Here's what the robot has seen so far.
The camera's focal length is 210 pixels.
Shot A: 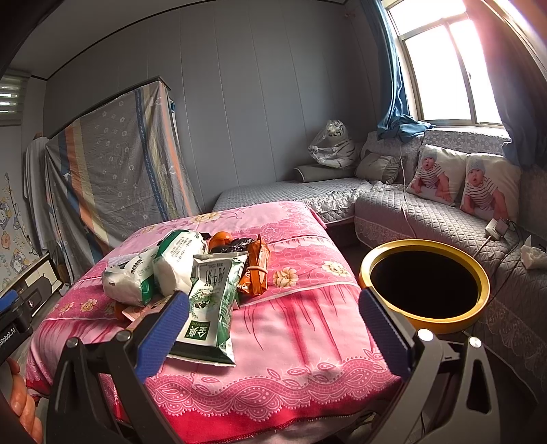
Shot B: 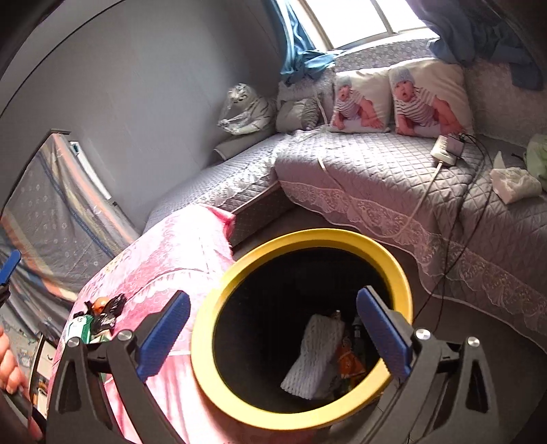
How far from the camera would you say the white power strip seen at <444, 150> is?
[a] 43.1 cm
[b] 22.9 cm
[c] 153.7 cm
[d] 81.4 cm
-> [a] 43.1 cm
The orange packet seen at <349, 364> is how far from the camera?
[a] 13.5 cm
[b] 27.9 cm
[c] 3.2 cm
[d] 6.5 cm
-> [b] 27.9 cm
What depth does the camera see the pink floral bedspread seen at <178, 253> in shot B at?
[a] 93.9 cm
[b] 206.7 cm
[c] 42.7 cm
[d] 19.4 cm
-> [c] 42.7 cm
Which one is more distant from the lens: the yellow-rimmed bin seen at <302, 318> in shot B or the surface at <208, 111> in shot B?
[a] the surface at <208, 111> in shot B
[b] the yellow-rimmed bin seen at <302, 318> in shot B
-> [a] the surface at <208, 111> in shot B
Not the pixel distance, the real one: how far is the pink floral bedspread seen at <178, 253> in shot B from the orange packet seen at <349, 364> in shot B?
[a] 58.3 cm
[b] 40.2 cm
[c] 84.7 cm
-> [b] 40.2 cm
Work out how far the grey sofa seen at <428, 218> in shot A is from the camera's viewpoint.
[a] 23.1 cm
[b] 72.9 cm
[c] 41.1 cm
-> [b] 72.9 cm
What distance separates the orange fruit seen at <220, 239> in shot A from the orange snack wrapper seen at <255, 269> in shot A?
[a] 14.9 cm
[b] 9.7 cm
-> [a] 14.9 cm
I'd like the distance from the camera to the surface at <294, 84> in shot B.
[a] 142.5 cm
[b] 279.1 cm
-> [a] 142.5 cm
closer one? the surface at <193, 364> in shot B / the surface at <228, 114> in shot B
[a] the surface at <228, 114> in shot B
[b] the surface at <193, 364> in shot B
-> [b] the surface at <193, 364> in shot B
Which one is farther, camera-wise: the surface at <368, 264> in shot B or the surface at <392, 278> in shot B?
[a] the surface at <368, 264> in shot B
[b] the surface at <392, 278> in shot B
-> [a] the surface at <368, 264> in shot B
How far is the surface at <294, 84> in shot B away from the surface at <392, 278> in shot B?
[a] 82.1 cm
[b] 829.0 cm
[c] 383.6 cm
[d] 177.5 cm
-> [d] 177.5 cm
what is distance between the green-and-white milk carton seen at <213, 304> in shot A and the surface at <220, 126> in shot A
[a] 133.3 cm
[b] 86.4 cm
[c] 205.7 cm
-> [c] 205.7 cm
